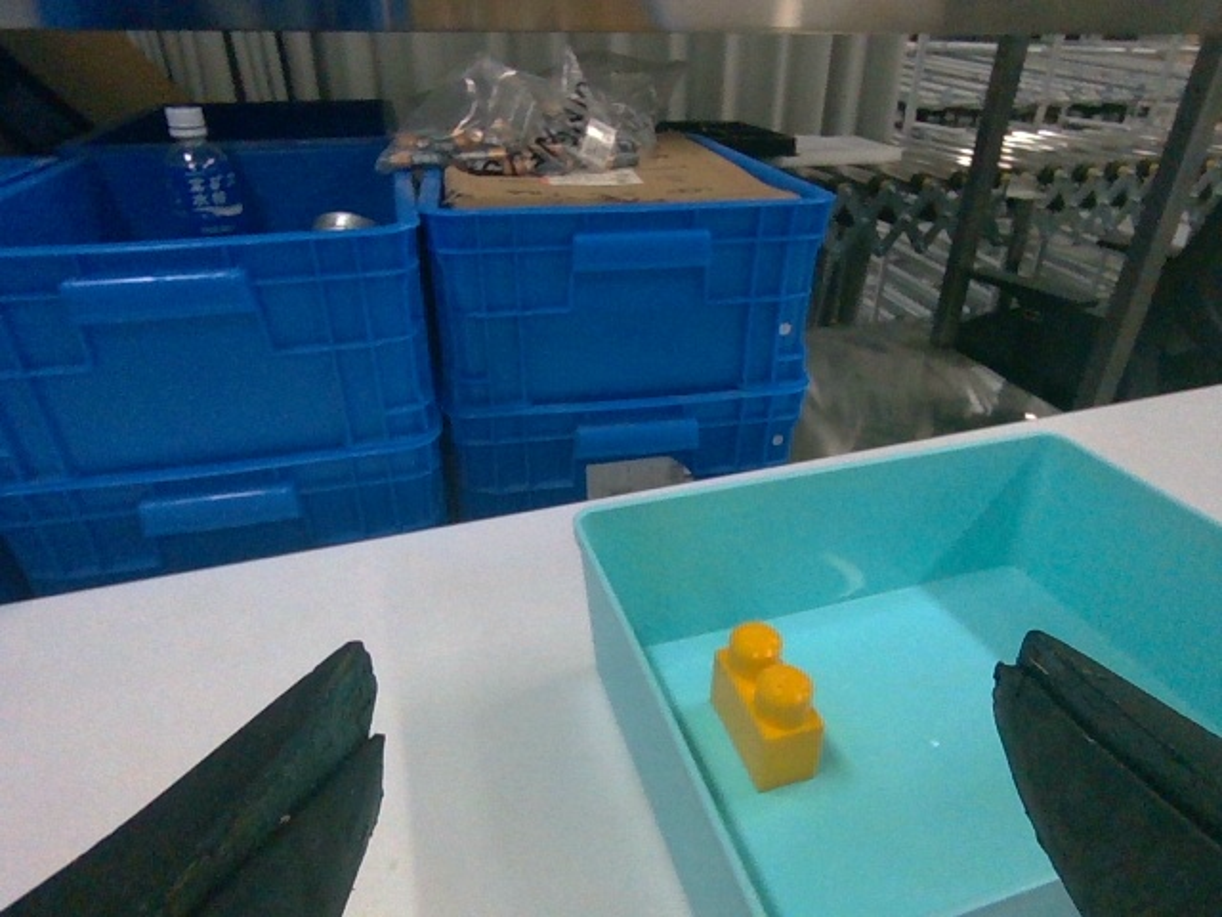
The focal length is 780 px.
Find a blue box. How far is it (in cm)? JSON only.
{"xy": [604, 300], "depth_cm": 59.9}
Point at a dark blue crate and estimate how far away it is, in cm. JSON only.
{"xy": [273, 342], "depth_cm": 51.4}
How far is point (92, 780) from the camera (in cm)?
37.9
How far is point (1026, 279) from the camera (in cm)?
144.0
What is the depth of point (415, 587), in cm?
50.6
